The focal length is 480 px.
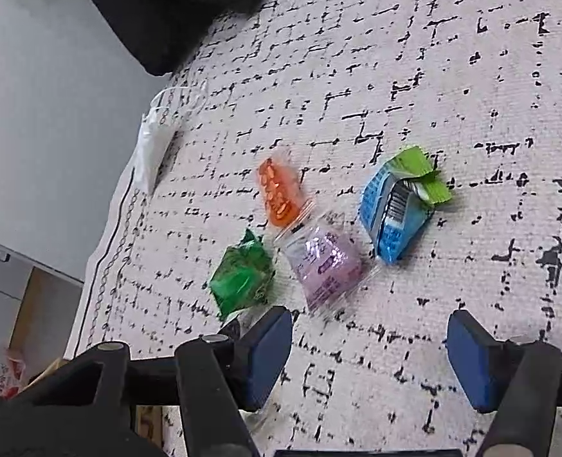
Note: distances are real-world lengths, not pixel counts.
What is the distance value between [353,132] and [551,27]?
0.147 m

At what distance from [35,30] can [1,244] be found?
26.10 inches

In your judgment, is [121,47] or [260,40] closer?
[260,40]

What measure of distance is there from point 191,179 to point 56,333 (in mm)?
1897

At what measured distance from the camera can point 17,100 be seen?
1297mm

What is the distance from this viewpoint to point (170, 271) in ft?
1.437

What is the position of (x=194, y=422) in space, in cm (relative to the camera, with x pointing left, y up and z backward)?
(1.4, -2.9, -6.9)

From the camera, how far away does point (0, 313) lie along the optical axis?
2358 mm

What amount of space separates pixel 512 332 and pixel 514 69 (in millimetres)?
140

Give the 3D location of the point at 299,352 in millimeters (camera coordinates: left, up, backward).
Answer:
(-10, -72, -273)

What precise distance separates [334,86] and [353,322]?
18.4 centimetres

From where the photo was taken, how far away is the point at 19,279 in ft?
7.951

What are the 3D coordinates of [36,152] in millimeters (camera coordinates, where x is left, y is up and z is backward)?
(777, 220, -1357)

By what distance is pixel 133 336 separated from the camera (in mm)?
457

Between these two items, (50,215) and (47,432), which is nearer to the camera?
(47,432)

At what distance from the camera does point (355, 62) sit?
33.9 cm

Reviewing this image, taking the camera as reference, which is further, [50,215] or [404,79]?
[50,215]

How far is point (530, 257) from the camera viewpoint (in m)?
0.184

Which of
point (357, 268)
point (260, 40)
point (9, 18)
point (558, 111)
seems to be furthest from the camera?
point (9, 18)

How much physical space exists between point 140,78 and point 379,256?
59.43 inches

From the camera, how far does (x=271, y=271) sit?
12.66 inches

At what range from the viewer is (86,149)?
145.7 cm

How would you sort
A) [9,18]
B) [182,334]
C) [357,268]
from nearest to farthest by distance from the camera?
[357,268]
[182,334]
[9,18]
